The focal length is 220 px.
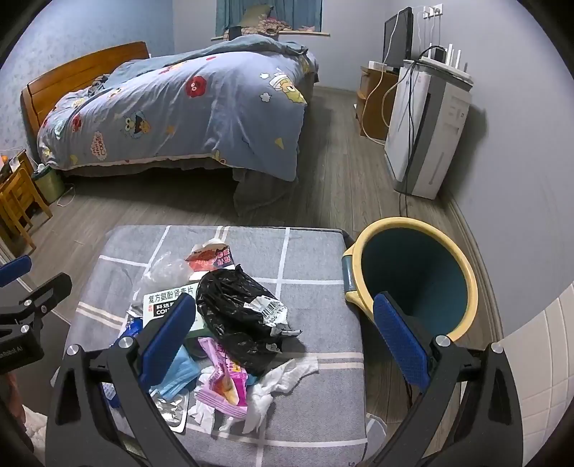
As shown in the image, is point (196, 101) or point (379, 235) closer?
point (379, 235)

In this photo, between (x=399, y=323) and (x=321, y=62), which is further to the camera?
(x=321, y=62)

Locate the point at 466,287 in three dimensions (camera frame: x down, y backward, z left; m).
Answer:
(0.098, -0.299, -0.341)

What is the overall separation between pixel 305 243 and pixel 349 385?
0.816ft

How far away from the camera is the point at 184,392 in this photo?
0.711ft

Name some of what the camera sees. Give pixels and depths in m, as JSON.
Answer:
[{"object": "cushion", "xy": [316, 287], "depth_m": 0.335}, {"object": "black plastic bag", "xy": [240, 316], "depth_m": 0.229}, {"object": "yellow-rimmed teal bin", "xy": [416, 284], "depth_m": 0.456}, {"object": "pink wrapper", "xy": [224, 381], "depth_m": 0.177}]

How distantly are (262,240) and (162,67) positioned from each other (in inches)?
39.17

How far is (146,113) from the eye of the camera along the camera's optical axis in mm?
613

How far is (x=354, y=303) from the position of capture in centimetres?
29.7

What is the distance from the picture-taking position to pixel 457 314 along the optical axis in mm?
289

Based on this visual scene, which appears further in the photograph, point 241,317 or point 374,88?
point 374,88

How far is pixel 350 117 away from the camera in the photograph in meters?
1.683

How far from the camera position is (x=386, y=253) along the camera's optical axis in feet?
1.450

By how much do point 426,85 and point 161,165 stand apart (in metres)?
1.095

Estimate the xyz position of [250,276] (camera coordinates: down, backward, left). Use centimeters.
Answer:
(6.7, -35.3, 5.5)

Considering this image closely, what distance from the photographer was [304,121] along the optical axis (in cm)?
149.9

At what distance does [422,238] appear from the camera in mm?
396

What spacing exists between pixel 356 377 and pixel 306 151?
44.21 inches
